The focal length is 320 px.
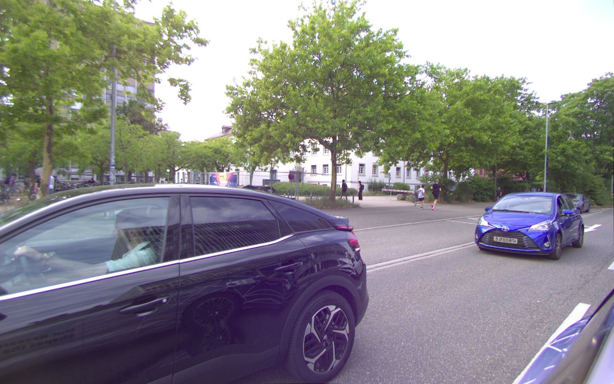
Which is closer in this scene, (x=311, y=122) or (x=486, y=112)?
(x=311, y=122)

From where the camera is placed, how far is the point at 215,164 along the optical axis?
121 ft

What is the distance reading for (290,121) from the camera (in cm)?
1443

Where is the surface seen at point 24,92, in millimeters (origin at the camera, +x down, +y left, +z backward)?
(-3193, 9593, -10955)

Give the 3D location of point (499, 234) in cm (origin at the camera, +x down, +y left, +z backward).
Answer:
(104, -466, -750)

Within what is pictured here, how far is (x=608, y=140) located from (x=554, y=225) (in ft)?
144

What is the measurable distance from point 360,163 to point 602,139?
95.3 ft

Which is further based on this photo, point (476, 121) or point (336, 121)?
point (476, 121)

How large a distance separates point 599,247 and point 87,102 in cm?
1764

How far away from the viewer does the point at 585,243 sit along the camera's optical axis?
8.76 meters

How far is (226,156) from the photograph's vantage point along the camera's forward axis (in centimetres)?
3399

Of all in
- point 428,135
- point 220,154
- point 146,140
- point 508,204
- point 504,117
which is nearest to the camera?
point 508,204

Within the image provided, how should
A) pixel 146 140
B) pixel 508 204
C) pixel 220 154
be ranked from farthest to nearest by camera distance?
pixel 220 154 → pixel 146 140 → pixel 508 204

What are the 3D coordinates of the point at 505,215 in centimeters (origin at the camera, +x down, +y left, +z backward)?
(63, -488, -764)

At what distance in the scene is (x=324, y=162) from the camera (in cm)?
4560

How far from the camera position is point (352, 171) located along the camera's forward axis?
137 feet

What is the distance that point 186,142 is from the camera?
32036mm

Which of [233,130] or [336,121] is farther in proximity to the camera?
[233,130]

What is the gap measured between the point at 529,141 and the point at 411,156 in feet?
53.9

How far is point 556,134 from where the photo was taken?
26879mm

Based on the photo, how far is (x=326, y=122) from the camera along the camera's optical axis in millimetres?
14485

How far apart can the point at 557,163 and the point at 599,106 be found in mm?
23281

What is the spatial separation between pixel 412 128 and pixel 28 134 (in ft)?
52.5
